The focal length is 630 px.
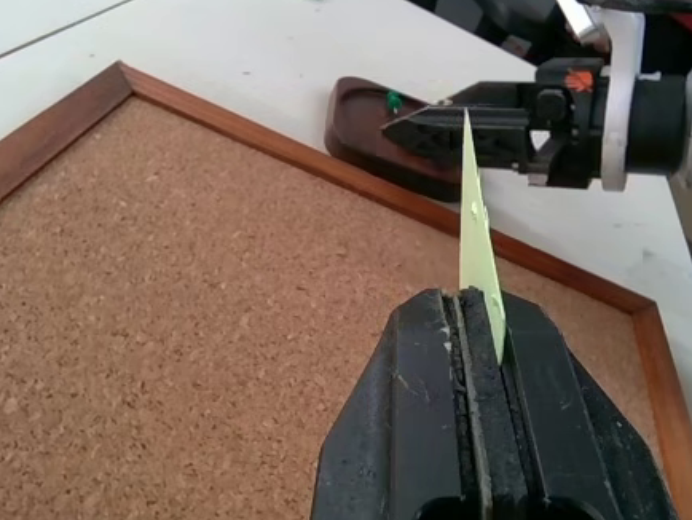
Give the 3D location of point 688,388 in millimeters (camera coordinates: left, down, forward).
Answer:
(-175, 66, 306)

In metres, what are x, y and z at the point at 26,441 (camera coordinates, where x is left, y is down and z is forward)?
(0.082, 0.047, 0.168)

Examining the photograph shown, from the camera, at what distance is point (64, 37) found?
324 millimetres

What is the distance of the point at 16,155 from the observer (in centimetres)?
24.1

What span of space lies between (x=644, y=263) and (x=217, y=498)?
319mm

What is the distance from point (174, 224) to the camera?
247mm

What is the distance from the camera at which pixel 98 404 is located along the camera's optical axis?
0.182 meters

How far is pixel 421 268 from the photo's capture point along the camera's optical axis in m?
0.283

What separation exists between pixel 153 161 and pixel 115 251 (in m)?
0.057

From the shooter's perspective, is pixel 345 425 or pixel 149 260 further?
pixel 149 260

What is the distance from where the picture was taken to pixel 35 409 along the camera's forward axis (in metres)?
0.176

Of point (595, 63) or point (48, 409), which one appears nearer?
point (48, 409)

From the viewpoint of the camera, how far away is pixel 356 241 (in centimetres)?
28.1

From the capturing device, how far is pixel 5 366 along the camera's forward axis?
18.2 cm

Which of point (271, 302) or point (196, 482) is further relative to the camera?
point (271, 302)

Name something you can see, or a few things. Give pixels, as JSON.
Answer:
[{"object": "note", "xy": [475, 214]}]

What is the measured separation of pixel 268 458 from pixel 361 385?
12.4cm

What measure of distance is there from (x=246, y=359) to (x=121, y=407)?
4.2 cm
